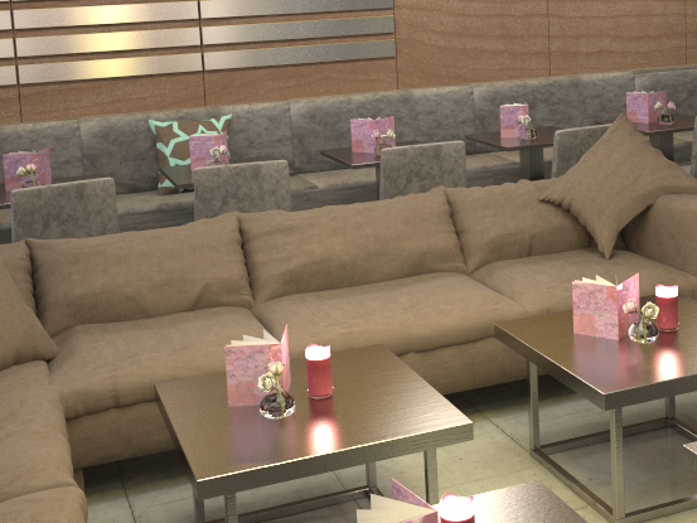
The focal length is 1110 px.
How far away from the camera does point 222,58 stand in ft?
19.2

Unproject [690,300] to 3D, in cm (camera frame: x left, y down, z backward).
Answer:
(-109, 13, -351)

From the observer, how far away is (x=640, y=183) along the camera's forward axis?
4071mm

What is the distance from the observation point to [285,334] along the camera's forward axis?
3006mm

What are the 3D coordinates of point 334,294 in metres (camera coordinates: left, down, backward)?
(0.05, 0.11, -3.92)

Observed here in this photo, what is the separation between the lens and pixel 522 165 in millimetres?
5533

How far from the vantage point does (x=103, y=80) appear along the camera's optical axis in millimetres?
5710

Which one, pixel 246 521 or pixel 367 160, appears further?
pixel 367 160

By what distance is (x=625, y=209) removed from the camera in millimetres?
4076

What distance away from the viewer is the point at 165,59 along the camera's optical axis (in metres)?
5.76

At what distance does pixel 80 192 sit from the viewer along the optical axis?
4.33 metres

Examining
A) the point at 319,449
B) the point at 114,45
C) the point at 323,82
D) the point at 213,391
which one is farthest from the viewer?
the point at 323,82

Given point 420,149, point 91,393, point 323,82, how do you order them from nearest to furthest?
point 91,393
point 420,149
point 323,82

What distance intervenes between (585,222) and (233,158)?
2282 mm

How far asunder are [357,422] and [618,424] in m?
0.70

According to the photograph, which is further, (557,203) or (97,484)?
(557,203)

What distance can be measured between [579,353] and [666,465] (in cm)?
51

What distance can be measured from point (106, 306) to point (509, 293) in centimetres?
133

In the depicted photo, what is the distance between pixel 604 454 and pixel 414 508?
1.61 m

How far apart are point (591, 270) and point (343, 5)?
2623 millimetres

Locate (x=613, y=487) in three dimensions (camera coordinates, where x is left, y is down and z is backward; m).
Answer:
(-0.70, 0.60, -3.01)

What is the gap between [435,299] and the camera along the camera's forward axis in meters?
3.77

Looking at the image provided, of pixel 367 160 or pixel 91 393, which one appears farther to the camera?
pixel 367 160
